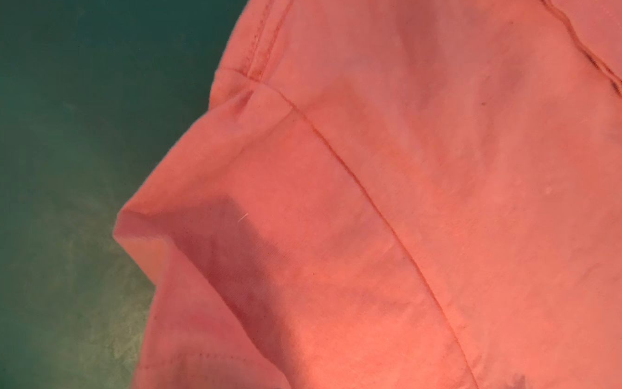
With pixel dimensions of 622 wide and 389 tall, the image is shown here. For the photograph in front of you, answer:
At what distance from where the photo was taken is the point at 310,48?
0.132 metres

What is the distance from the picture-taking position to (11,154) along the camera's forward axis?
0.111 metres

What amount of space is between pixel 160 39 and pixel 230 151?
0.168 feet

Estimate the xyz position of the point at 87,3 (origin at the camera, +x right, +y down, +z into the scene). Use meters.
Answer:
(-0.088, -0.070, 0.115)

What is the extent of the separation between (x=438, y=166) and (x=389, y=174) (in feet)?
0.078

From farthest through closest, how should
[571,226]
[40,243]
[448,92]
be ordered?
1. [571,226]
2. [448,92]
3. [40,243]

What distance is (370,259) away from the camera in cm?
15.0

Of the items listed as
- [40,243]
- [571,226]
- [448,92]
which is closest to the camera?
[40,243]

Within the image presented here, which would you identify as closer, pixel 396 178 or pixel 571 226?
pixel 396 178

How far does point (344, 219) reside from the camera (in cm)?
14.5

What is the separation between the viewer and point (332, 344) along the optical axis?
0.488 feet

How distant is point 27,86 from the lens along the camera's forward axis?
11.1 centimetres

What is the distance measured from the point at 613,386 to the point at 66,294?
0.294 meters

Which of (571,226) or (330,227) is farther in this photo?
(571,226)

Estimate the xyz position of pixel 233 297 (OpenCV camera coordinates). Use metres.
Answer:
(-0.035, 0.043, 0.134)

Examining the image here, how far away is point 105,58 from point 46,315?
0.106 meters

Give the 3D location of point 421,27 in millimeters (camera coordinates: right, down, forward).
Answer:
(46, -67, 146)

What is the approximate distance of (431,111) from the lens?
0.150 metres

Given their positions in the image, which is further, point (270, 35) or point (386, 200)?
point (386, 200)

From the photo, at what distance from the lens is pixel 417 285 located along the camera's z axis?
158mm

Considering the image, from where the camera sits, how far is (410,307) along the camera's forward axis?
0.517ft

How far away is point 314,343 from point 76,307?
109mm

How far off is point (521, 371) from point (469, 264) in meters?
0.067
